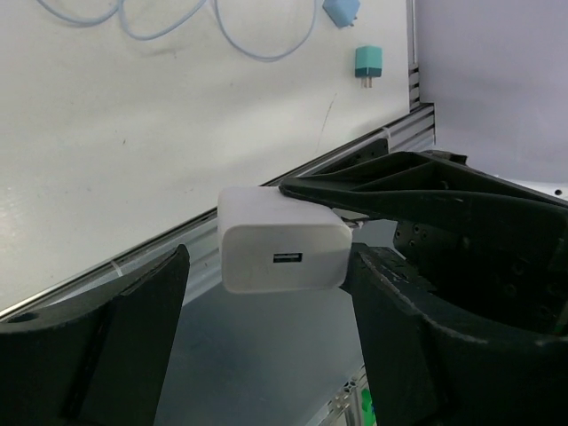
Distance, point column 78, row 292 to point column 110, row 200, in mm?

Around 101 mm, point to point.

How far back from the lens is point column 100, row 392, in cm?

Around 7.9 cm.

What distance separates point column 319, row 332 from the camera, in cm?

66.2 cm, roughly.

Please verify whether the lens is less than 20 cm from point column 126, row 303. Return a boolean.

True

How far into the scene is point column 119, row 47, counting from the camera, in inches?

About 13.1 in.

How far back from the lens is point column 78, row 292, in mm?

It's 356 mm away.

